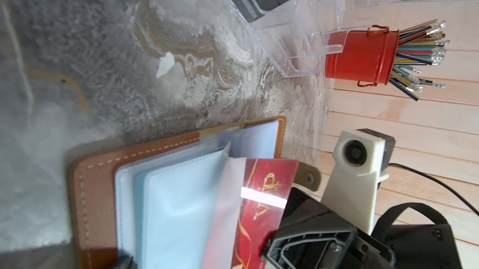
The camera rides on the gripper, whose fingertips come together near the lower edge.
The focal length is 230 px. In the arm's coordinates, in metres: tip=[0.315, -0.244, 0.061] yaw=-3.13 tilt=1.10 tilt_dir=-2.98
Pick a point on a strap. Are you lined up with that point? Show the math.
Strap: at (384, 222)
Spot straight below the gripper: (173, 235)
Gap right in the image ≈ 0.197 m
Gap up in the image ≈ -0.093 m, ignoring height (the point only appears above the landing spot because of the viewpoint)
Image right, in the arm's axes = (cos(yaw), sin(yaw)) = (cos(-3.13), sin(-3.13)) = (-1.000, -0.012)
Image up, in the arm's axes = (-sin(yaw), cos(yaw)) = (0.012, -1.000)
Move = gap right * image right + gap up * image up = 0.197 * (-1.000, -0.012) + (-0.093) * (0.012, -1.000) = (-0.198, 0.091) m
Goal = tip + move = (0.315, -0.244) + (-0.198, 0.091) = (0.117, -0.153) m
Length of the move = sqrt((-0.198)^2 + 0.091^2) = 0.218 m
Lined up (within 0.02 m)? 0.218 >= 0.02, so no
